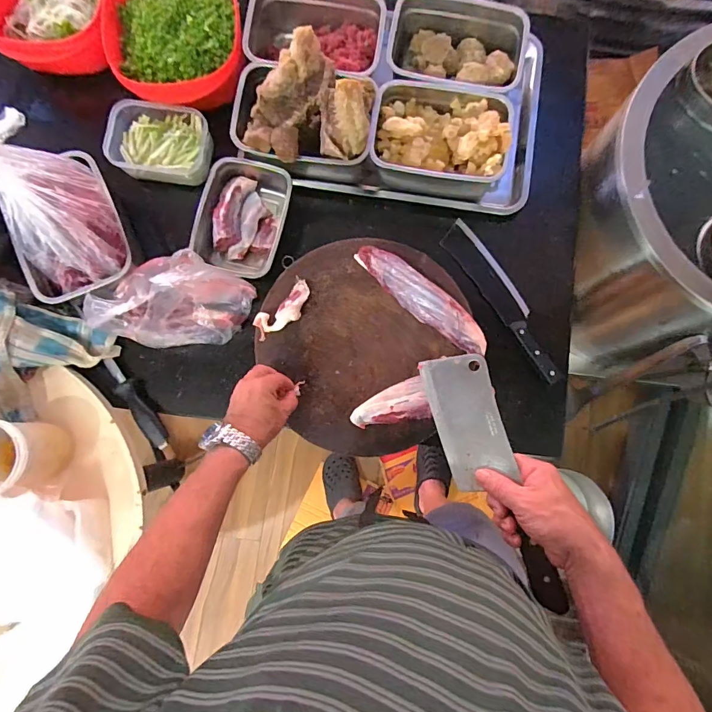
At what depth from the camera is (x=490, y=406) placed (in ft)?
1.532

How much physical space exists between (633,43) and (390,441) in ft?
4.716

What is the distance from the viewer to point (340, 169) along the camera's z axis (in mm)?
690

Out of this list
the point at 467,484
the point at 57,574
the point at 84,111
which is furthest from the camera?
the point at 84,111

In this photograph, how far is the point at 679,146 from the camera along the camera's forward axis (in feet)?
2.033

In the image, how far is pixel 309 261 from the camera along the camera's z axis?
2.142 ft

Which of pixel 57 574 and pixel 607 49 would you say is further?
pixel 607 49

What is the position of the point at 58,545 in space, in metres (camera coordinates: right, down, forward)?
(-0.381, 0.244, 0.547)

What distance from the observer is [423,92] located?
65.8 cm

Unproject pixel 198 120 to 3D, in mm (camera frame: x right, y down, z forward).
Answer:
(-247, -371, 674)

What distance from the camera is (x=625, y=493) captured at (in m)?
1.155

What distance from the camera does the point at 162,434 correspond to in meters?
0.654

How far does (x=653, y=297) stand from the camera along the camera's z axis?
2.523 feet

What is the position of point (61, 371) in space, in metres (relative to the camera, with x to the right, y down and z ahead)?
(-0.436, 0.024, 0.637)

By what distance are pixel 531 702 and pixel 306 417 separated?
43.2cm

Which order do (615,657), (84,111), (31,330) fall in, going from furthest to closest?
(84,111)
(31,330)
(615,657)

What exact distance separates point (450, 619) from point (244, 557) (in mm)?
1112

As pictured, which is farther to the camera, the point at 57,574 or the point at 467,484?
the point at 57,574

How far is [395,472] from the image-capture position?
125.4 centimetres

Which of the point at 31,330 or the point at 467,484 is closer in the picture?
the point at 467,484

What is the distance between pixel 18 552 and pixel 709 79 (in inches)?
48.24

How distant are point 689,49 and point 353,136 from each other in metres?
0.519

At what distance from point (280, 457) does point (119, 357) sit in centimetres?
70.4
